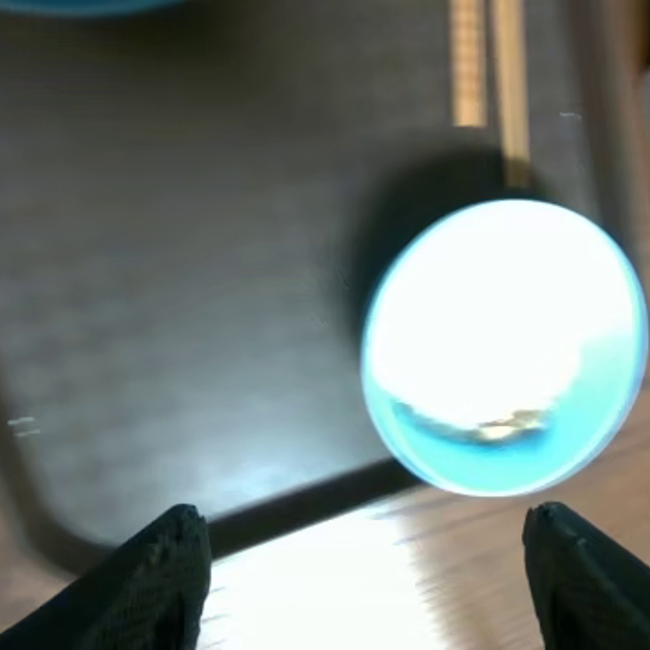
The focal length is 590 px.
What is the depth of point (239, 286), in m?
0.25
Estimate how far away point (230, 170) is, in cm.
23.8
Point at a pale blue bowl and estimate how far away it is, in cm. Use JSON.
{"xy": [504, 468], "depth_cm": 25.6}
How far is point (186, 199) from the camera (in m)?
0.24
